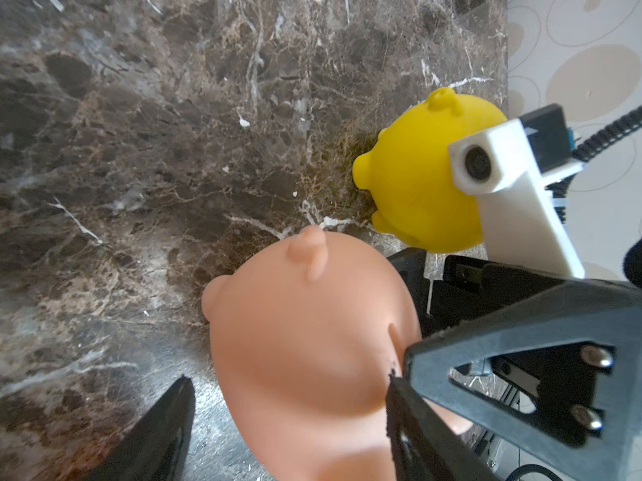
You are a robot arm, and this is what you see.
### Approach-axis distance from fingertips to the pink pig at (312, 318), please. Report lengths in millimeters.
18

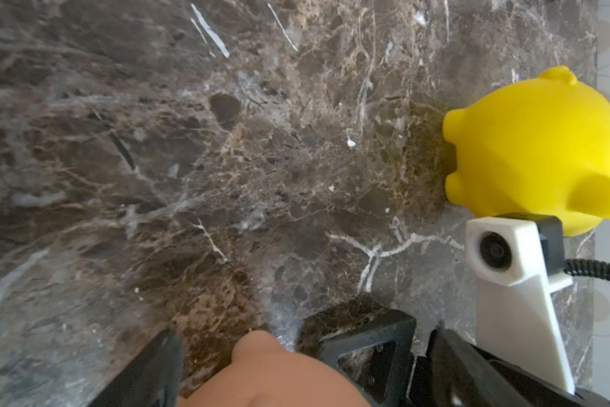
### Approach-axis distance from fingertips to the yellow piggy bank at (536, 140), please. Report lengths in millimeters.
131

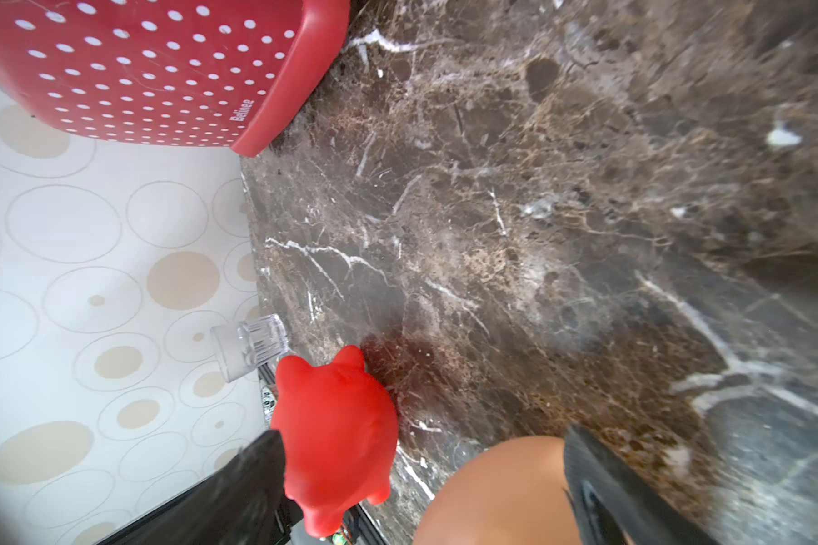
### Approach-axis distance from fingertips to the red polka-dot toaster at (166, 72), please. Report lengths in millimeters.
178

